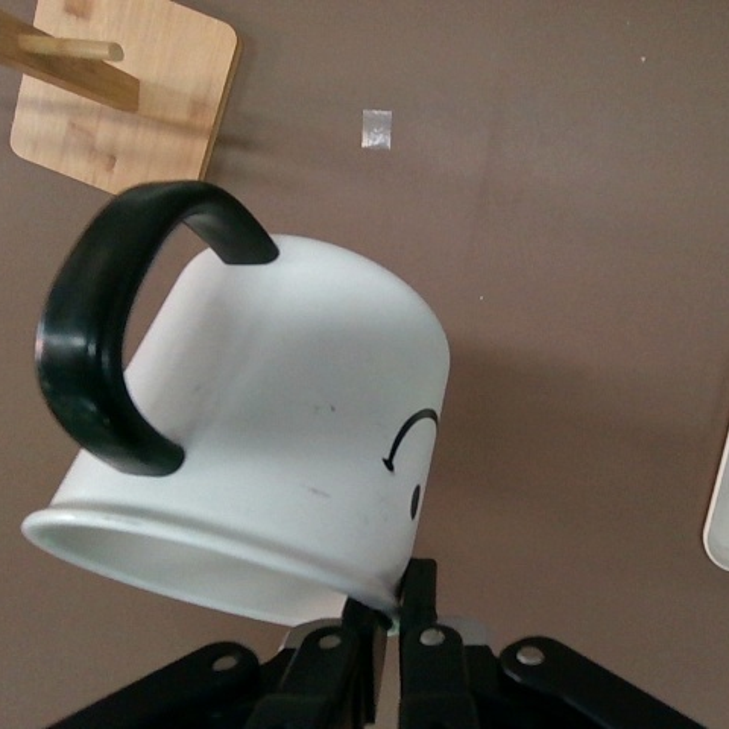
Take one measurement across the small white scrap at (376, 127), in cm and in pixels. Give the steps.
Real size ≈ 3.0 cm
Opposite edges: (376, 110), (376, 148)
Size in the image = 148 - 110 = 38 px
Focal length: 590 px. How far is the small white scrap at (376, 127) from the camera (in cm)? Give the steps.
Distance = focal length · real size / size in the image = 590 · 3.0 / 38 = 46.6 cm
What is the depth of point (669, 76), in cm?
45.7
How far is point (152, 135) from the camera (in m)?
0.483
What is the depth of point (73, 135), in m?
0.488
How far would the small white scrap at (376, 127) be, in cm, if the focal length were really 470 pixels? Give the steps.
Distance = focal length · real size / size in the image = 470 · 3.0 / 38 = 37.1 cm
